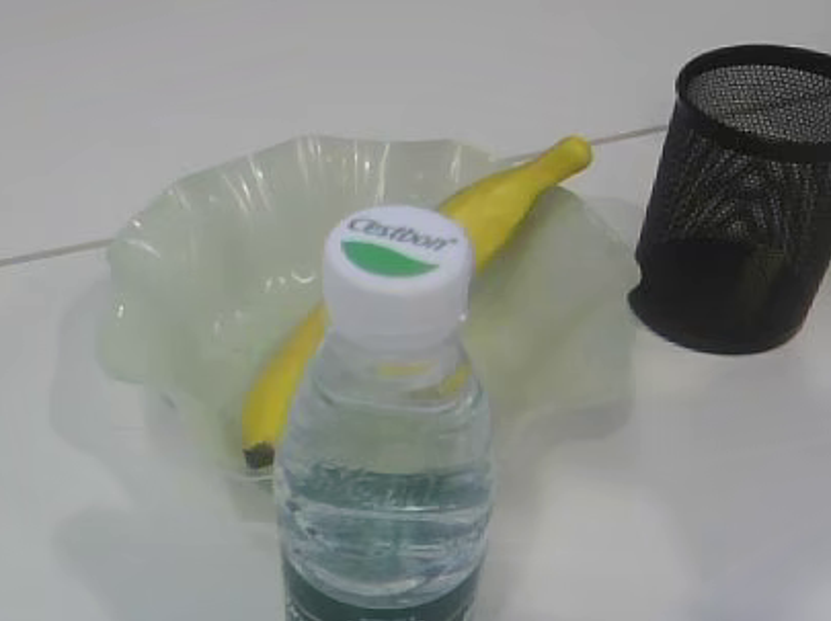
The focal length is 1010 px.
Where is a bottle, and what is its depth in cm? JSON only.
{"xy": [382, 458], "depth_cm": 24.0}
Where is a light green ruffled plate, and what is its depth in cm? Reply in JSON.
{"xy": [218, 265], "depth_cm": 45.5}
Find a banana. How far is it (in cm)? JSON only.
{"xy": [497, 201], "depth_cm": 43.0}
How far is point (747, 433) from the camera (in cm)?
41.7
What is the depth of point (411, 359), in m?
0.224
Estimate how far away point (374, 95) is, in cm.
61.0
